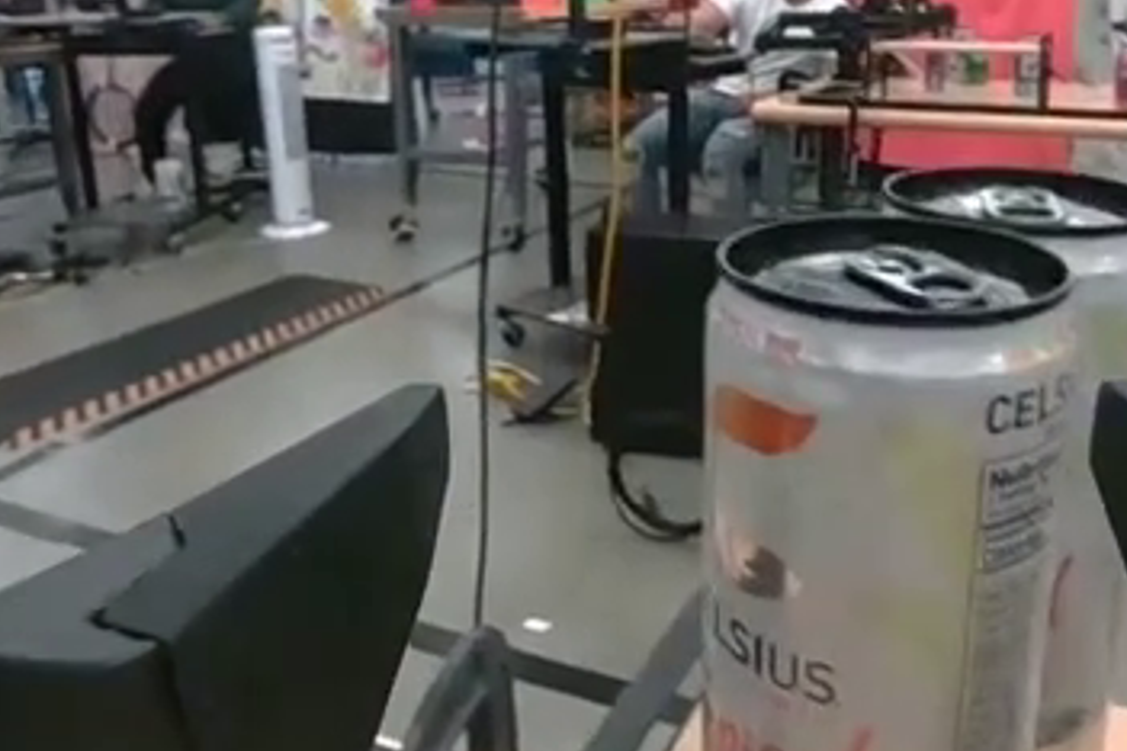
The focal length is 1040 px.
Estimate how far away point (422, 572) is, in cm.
9.8
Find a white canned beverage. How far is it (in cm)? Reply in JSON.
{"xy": [897, 396], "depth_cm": 13.8}
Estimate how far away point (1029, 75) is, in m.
2.47
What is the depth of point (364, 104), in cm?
538.4
